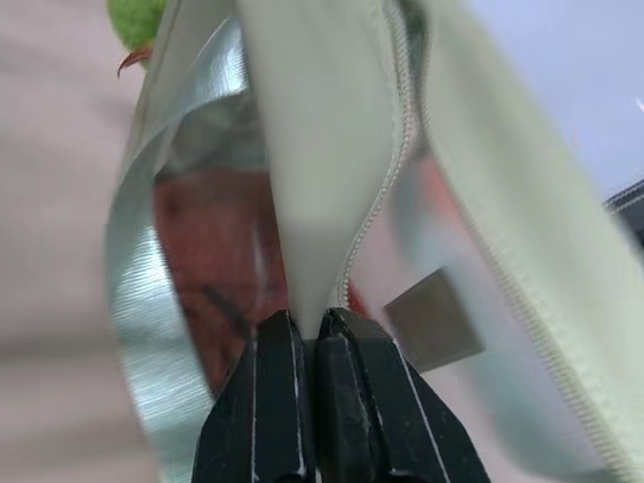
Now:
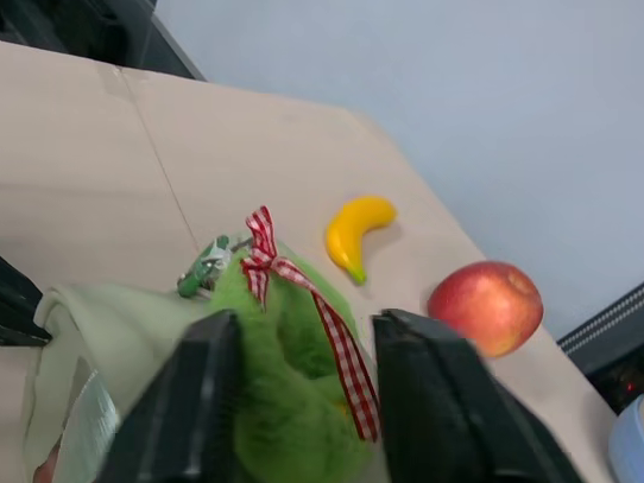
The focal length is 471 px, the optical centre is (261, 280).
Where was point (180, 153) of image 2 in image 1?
out of view
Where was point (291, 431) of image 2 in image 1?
moved
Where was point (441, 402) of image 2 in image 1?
on the gripper
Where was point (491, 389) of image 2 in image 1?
on the gripper
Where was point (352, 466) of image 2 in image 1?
moved
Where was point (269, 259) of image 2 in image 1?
moved
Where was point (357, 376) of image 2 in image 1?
on the gripper
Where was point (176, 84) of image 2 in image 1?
out of view
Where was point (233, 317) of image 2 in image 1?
on the gripper
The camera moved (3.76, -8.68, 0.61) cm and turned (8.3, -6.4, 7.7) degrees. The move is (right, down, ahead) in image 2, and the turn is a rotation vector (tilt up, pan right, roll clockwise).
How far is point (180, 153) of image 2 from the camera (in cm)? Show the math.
Same point in image 1: out of view, so can't triangulate
Estimated depth ≈ 45.4 cm
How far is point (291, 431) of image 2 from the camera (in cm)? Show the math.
Same point in image 1: it moved, so can't triangulate
Estimated depth ≈ 9.0 cm
